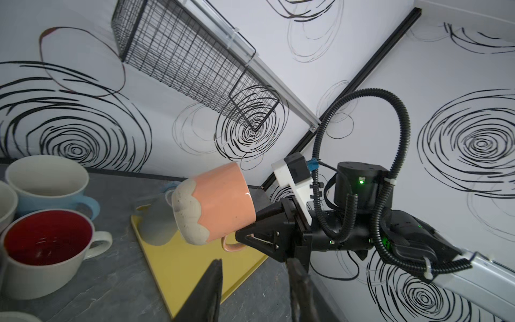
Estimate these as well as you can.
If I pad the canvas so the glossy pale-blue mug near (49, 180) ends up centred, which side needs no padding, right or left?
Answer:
right
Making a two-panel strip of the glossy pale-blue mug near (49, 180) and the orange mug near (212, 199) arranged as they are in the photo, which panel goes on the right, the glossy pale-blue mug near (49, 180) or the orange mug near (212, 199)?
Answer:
the orange mug
